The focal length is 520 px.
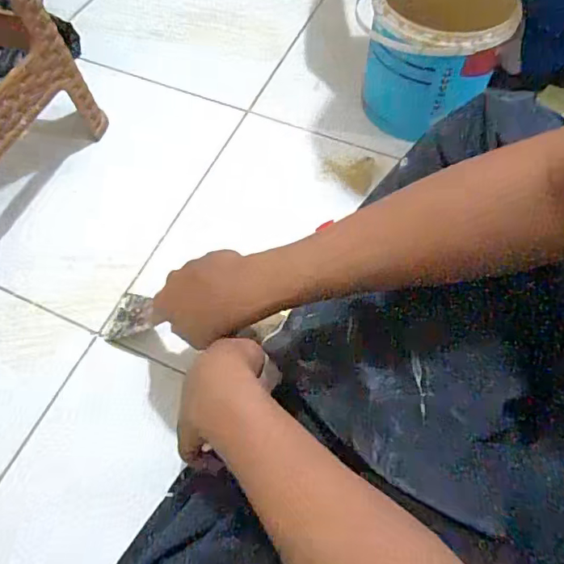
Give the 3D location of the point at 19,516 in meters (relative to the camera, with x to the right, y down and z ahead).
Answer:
(-0.250, 0.218, 0.523)

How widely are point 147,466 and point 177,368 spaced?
0.103 meters

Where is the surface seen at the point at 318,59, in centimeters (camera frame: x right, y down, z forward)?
(6.2, -38.0, 84.0)

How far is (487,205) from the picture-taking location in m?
0.380

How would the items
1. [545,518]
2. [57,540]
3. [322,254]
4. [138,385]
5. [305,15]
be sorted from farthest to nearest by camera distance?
1. [305,15]
2. [138,385]
3. [57,540]
4. [322,254]
5. [545,518]

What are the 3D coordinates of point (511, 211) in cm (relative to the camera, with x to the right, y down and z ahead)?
(16.3, -5.3, 37.2)

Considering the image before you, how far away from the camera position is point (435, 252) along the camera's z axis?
405 mm

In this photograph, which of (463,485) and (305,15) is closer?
(463,485)

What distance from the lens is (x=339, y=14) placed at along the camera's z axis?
871 millimetres

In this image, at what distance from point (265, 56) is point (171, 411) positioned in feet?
2.052

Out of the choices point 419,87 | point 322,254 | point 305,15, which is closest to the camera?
point 322,254

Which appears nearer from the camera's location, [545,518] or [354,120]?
[545,518]

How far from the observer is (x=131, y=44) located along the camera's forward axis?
85.1cm

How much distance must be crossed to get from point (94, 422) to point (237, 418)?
24.5 centimetres

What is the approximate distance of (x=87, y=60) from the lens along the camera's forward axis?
0.830 metres

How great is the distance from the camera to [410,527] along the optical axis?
13.61 inches

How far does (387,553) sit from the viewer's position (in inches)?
13.31

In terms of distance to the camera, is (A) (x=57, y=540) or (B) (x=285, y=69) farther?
(B) (x=285, y=69)

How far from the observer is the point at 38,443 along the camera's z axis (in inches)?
21.61

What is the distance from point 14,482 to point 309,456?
0.335 m

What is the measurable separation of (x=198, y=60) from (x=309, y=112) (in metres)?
0.233

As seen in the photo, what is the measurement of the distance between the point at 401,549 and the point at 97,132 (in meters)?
0.660

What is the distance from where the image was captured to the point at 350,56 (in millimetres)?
845
